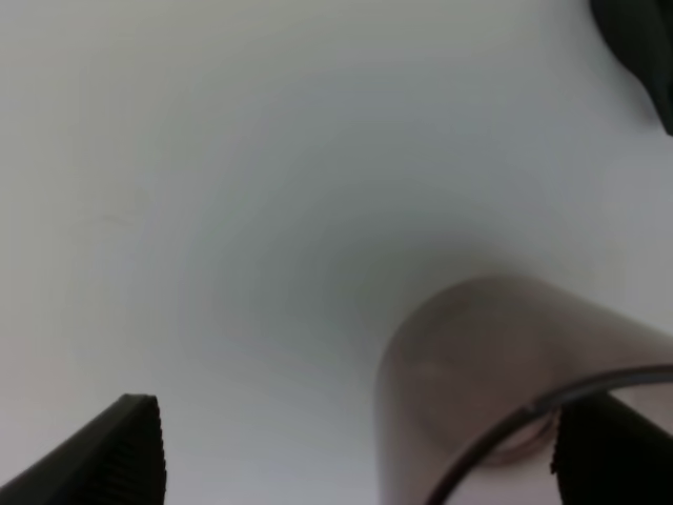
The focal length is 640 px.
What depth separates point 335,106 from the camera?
0.572ft

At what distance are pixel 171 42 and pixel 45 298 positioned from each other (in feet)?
0.256

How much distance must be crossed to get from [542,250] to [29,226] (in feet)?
0.464

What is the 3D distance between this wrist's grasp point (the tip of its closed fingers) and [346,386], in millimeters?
58

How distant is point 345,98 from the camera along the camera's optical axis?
17.4 cm

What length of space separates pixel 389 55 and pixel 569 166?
0.058 m

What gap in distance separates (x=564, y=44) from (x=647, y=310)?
7.7 centimetres

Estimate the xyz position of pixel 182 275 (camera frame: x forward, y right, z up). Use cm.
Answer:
(17.8, -4.5, -0.5)

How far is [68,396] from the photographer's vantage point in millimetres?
181

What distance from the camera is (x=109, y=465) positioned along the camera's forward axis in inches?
3.86

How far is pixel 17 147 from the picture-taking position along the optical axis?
174 millimetres

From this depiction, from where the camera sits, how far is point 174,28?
17.2 centimetres

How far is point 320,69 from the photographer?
0.173 m

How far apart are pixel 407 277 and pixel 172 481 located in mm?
89

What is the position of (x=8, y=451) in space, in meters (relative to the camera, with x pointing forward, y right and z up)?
(0.182, -0.094, -0.055)

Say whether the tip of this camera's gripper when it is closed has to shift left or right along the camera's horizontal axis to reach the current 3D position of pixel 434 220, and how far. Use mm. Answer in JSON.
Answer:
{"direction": "right", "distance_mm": 22}

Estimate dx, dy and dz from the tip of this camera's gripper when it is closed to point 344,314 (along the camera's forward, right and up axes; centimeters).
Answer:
(5.6, -0.3, 1.4)

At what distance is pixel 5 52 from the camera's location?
172mm

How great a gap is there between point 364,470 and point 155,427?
0.274 ft

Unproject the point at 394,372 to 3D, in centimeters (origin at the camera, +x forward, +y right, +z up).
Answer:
(18.4, 1.5, -3.3)

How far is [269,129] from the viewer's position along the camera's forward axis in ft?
0.573

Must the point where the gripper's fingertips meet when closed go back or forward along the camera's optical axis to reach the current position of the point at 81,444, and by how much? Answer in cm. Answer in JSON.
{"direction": "back", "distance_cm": 2.5}
